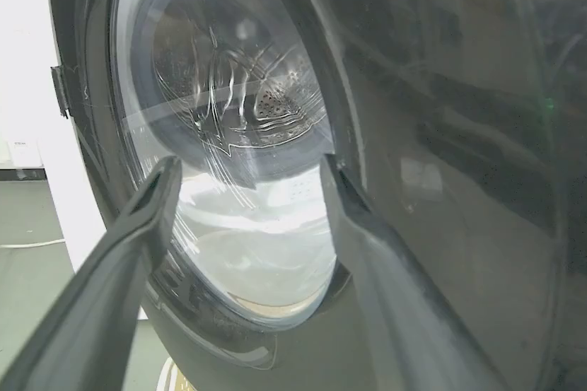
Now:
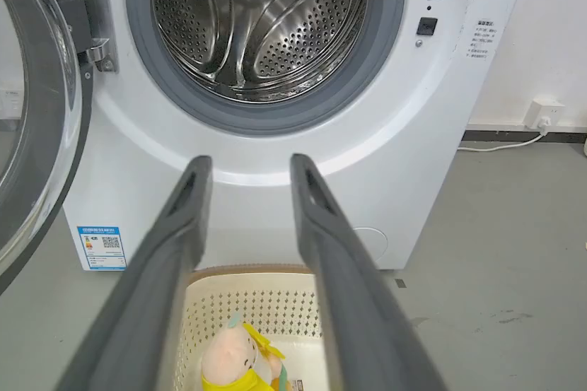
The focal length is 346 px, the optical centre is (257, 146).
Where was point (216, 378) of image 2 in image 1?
out of view
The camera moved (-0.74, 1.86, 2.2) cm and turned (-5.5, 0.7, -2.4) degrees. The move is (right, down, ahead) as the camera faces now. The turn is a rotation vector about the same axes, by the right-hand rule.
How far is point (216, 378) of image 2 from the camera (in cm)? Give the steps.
Match in image 1: out of view, so can't triangulate
Depth ≈ 38.4 cm
